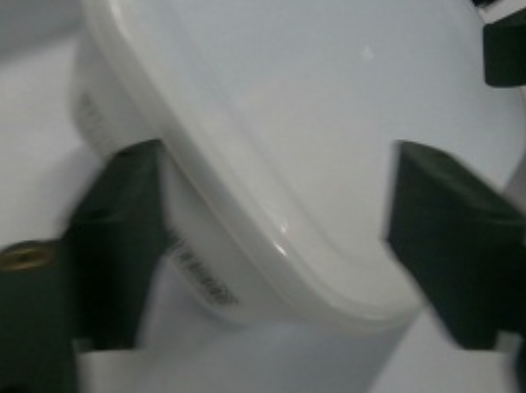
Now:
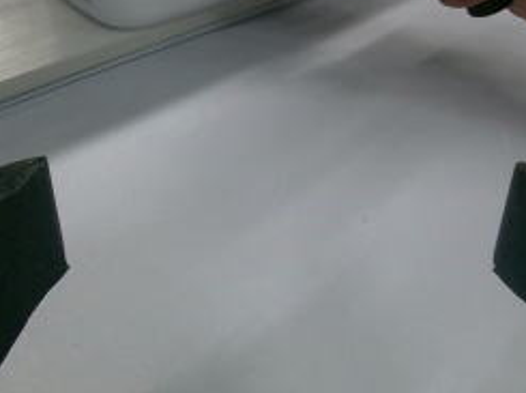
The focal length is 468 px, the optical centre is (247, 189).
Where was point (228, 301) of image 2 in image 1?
out of view
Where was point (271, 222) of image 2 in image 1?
hidden
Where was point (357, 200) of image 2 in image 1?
hidden
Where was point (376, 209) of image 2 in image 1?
hidden
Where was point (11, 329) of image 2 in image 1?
on the gripper
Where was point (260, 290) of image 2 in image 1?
out of view
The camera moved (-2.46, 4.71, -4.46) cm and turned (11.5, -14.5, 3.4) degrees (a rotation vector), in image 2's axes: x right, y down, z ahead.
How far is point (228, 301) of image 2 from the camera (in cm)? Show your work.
In image 1: out of view, so can't triangulate
Depth by eye ~ 16.2 cm
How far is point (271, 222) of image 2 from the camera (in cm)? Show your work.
In image 1: hidden, so can't triangulate
Depth by eye ~ 18.7 cm
